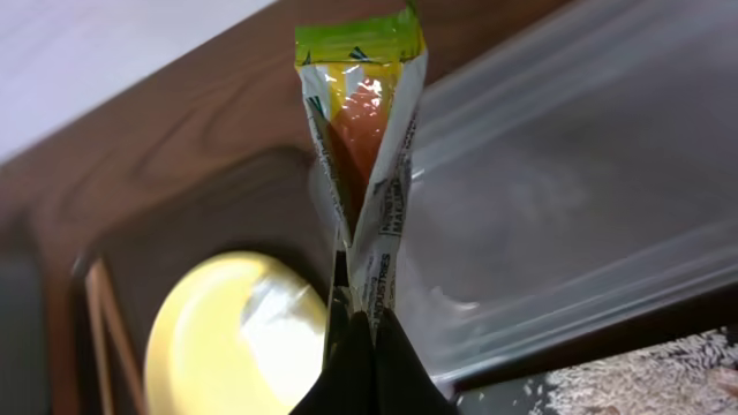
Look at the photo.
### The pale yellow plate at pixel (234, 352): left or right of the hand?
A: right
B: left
B

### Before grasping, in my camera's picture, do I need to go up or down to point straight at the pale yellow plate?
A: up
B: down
B

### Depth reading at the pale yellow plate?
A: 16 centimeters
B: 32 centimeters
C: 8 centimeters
B

